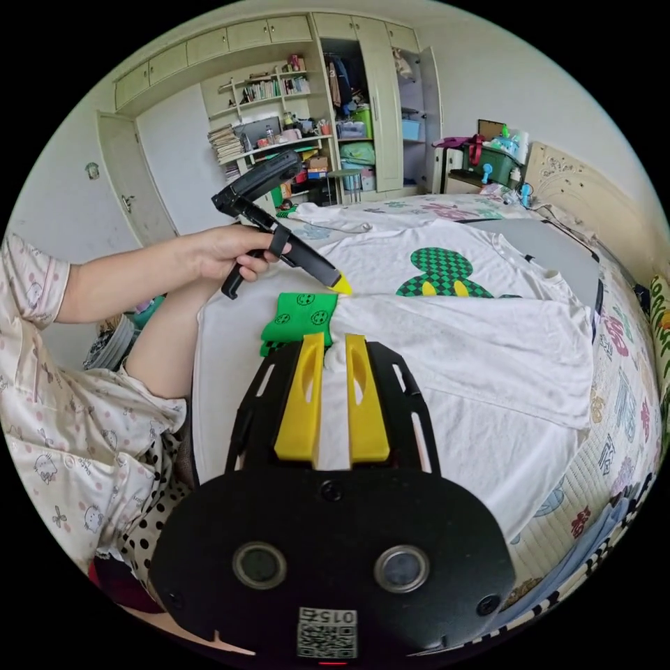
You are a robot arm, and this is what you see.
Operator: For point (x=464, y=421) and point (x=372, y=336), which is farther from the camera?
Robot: point (x=372, y=336)
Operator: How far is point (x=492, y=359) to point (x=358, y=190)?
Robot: 459.6 centimeters
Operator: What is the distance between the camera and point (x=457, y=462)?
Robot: 25.1 centimeters
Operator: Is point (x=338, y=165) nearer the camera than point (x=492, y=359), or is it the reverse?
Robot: point (x=492, y=359)
